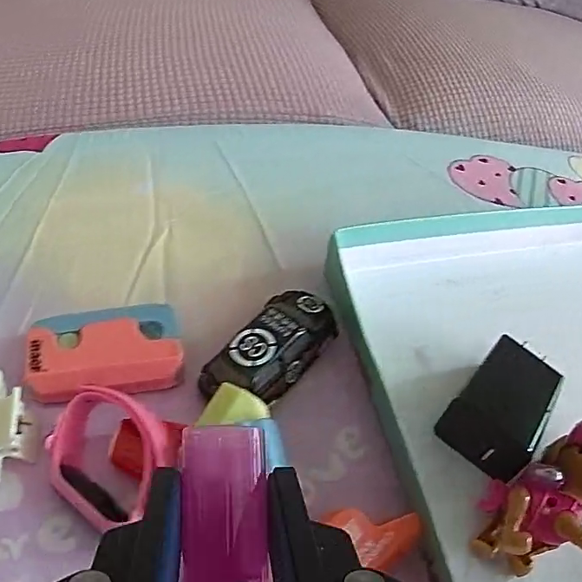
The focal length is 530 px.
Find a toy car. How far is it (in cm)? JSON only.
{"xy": [265, 359], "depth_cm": 21.6}
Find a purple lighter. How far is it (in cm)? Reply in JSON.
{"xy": [222, 457], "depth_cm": 11.5}
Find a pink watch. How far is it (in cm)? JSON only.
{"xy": [73, 485], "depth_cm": 20.0}
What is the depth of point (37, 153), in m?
0.34
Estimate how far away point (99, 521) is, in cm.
19.0
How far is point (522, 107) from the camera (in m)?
0.42
